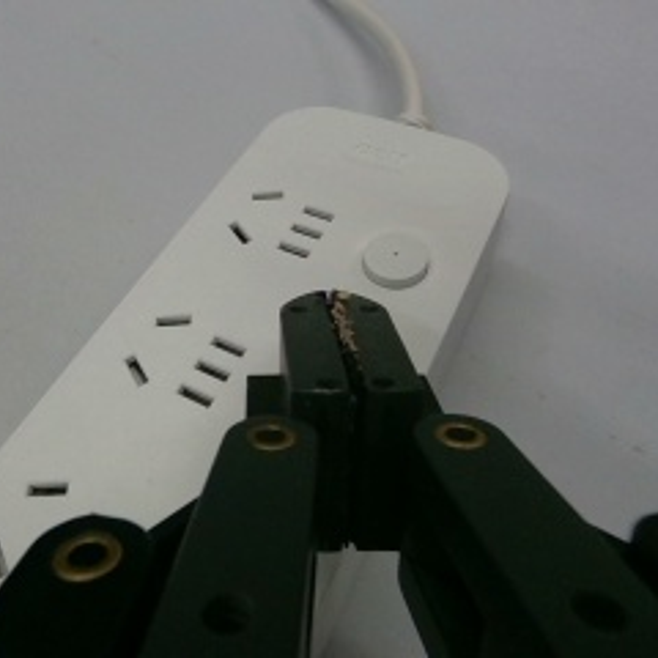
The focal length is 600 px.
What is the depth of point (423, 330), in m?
0.12
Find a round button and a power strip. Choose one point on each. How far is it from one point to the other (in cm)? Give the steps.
Round button: at (393, 259), depth ≈ 13.2 cm
Power strip: at (355, 206), depth ≈ 14.4 cm
Offset across the image ≈ 1.6 cm
Depth offset = 14.4 - 13.2 = 1.2 cm
Distance = √(offset across the image² + depth offset²) = √(1.6² + 1.2²) = 2.0 cm
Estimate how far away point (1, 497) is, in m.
0.11
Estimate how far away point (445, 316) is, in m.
0.12
